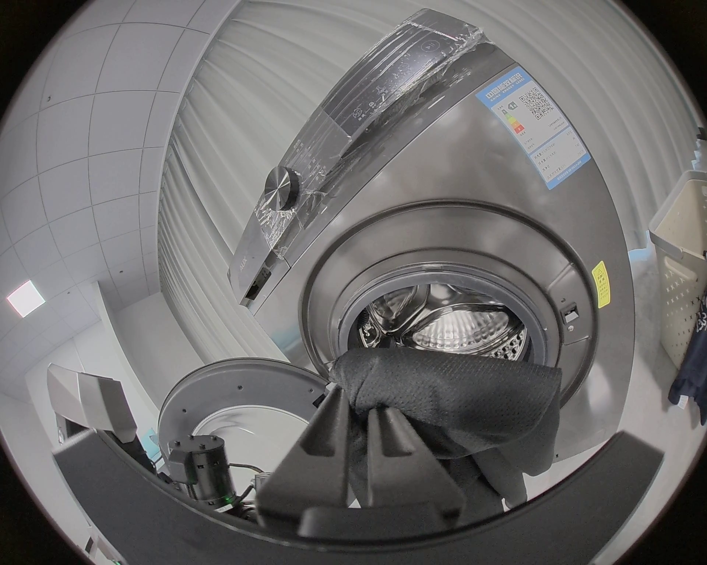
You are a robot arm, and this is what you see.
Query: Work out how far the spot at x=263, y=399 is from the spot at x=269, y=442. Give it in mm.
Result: It's about 77 millimeters.
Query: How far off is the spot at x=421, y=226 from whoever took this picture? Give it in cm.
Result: Somewhere near 19.0 centimeters.
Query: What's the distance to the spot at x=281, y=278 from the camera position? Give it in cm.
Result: Maybe 30.1 centimeters.
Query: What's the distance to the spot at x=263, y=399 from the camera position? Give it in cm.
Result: 28.9 centimeters, roughly.
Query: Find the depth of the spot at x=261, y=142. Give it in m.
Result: It's about 0.787 meters away.
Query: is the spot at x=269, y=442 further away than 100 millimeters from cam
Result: Yes
